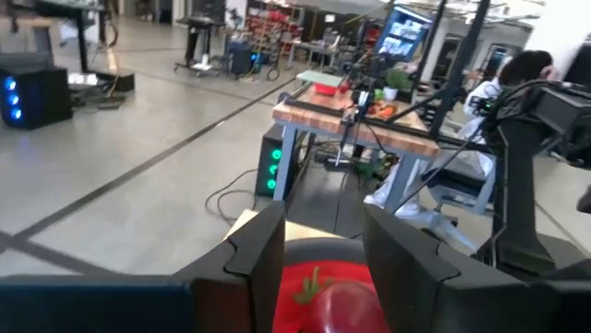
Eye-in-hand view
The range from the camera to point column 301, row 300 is nineteen centimetres.
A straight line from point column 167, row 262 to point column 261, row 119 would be two hundred forty-eight centimetres long.
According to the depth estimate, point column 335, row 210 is two hundred three centimetres from the camera.
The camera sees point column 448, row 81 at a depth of one hundred thirty-two centimetres.
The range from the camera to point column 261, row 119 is three hundred seventy-two centimetres.
